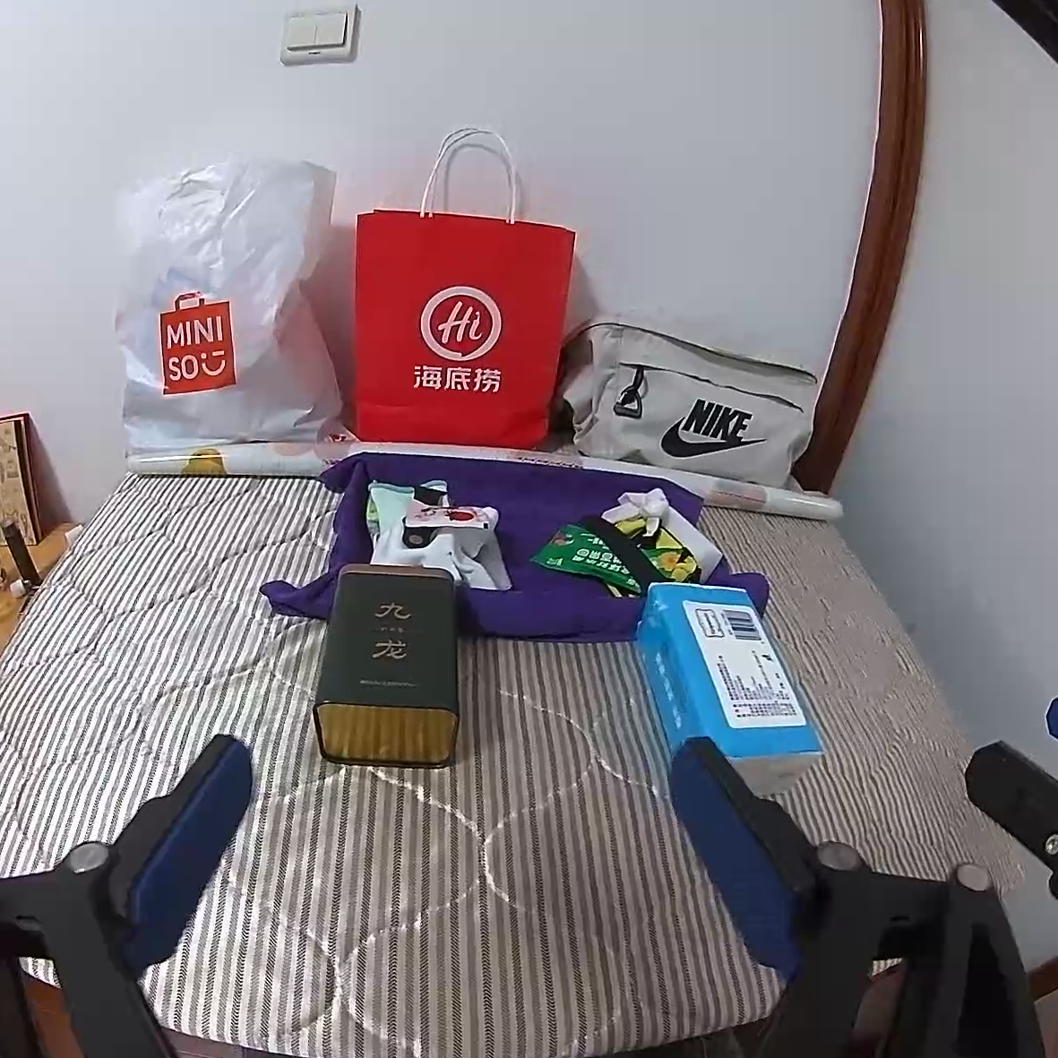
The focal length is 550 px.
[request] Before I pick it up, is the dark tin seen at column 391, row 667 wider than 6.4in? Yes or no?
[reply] No.
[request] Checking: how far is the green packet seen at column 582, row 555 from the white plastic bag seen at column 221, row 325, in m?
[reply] 0.414m.
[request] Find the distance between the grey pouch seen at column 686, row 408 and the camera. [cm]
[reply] 58.2cm.
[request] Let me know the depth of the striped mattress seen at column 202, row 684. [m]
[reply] 0.357m.
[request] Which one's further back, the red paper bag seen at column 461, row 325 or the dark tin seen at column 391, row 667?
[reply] The red paper bag.
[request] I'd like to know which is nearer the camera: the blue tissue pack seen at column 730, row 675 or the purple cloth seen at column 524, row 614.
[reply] The blue tissue pack.
